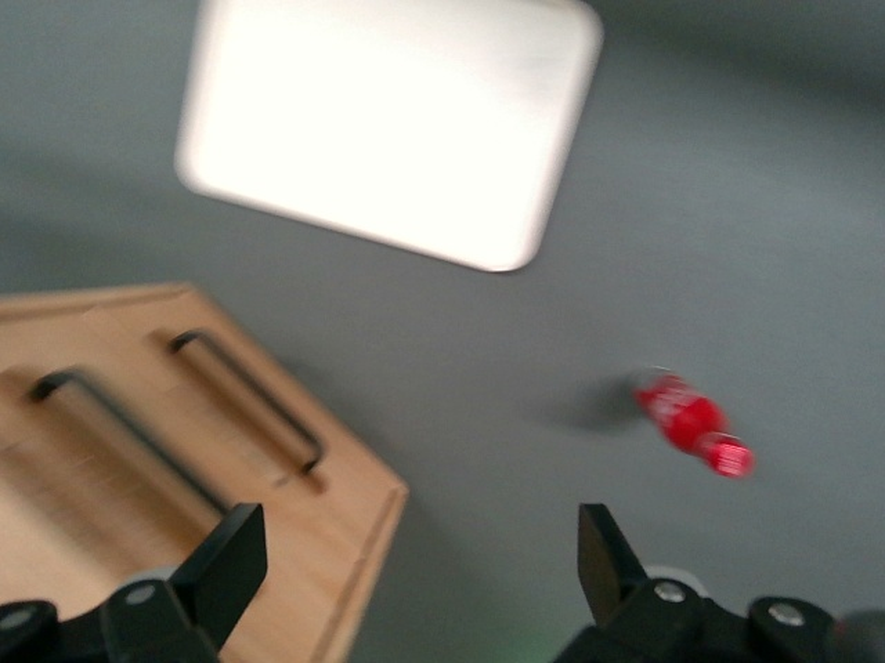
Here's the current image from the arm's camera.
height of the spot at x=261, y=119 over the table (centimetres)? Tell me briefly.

Measured up from the table, the spot at x=261, y=119 is at 0.0 cm.

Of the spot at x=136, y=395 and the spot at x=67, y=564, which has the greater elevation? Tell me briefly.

Of the spot at x=136, y=395 and the spot at x=67, y=564, the spot at x=67, y=564 is higher.

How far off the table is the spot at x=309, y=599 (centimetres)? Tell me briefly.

The spot at x=309, y=599 is 24.3 cm above the table.

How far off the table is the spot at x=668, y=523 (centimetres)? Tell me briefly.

The spot at x=668, y=523 is 0.0 cm above the table.

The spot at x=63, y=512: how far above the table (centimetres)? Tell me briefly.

The spot at x=63, y=512 is 31.8 cm above the table.

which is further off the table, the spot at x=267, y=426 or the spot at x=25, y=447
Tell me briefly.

Of the spot at x=267, y=426 and the spot at x=25, y=447, the spot at x=25, y=447 is higher.

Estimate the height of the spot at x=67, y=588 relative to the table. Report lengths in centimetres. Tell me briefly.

Measured up from the table, the spot at x=67, y=588 is at 34.6 cm.

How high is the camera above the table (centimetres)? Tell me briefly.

The lens's height over the table is 56.7 cm.

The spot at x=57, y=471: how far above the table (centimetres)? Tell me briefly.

The spot at x=57, y=471 is 30.1 cm above the table.

